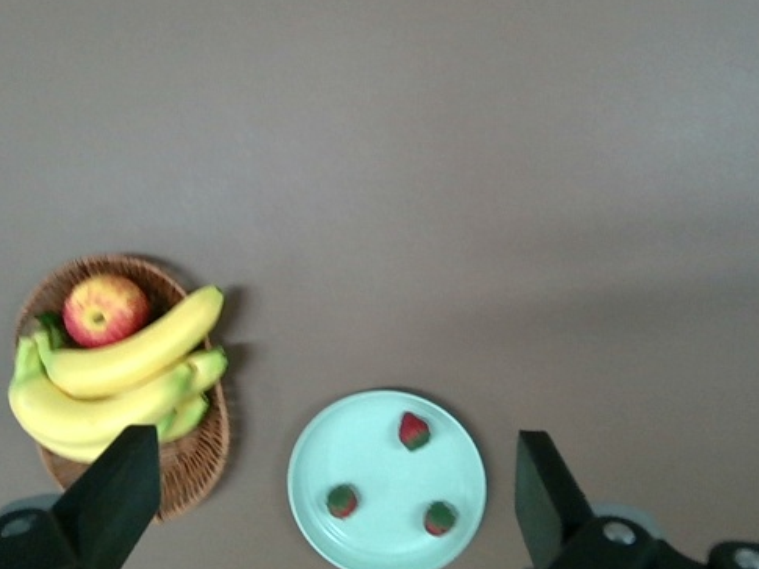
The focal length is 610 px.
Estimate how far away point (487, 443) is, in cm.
62.6
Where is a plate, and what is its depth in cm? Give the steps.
Location: (376, 460)
Endpoints: (316, 415), (457, 555)
Apparent span = sqrt((457 - 316)^2 + (555 - 415)^2) = 199 px
True span ≈ 20.3 cm
Depth = focal length * true span / apparent span = 610 * 20.3 / 199 = 62.2 cm
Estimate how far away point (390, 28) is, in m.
0.61
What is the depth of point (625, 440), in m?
0.62
